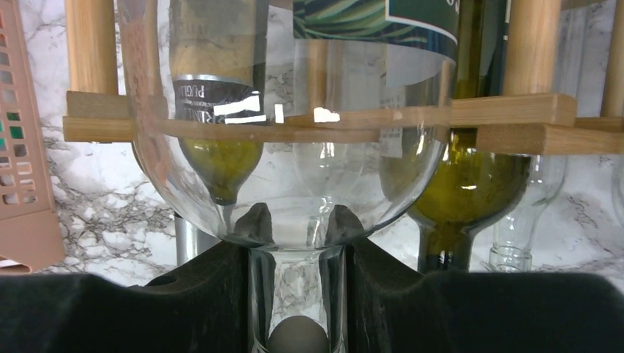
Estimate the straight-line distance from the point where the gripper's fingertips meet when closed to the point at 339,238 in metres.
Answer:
0.060

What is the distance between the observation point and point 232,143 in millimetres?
78

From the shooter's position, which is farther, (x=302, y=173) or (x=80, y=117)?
(x=80, y=117)

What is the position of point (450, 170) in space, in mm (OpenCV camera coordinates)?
(67, -4, 155)

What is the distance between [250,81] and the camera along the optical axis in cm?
7.4

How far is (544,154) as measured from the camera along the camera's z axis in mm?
90

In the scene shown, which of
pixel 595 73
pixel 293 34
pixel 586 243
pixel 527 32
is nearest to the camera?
pixel 293 34

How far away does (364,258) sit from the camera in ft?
0.296

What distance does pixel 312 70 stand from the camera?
7.3 cm

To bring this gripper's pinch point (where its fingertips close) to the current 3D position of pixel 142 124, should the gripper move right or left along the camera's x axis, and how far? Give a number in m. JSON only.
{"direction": "left", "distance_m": 0.042}

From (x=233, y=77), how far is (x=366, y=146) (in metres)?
0.036

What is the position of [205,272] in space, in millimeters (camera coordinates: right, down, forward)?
(-27, 24, 80)

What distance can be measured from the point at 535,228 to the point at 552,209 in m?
0.024

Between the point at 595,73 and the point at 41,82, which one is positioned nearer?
the point at 595,73

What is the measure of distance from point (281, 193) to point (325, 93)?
2.7cm

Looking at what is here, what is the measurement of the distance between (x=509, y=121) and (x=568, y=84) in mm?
280

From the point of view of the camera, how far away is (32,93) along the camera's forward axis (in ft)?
1.246

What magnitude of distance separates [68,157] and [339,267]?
1.387ft

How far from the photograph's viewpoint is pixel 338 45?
2.86 inches

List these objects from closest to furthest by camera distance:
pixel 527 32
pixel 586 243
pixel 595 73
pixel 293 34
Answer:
pixel 293 34 < pixel 527 32 < pixel 595 73 < pixel 586 243

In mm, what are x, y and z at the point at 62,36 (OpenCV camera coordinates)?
(-292, -166, 368)

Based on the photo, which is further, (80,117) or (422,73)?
(80,117)

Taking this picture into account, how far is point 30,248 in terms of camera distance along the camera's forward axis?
0.364 metres

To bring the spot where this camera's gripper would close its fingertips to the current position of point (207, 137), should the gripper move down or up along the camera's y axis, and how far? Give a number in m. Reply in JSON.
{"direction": "up", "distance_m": 0.029}

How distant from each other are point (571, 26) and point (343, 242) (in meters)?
0.336

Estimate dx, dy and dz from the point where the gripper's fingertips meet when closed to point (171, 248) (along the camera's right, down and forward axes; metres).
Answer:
(-0.165, 0.064, 0.231)

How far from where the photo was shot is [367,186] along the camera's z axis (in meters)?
0.085
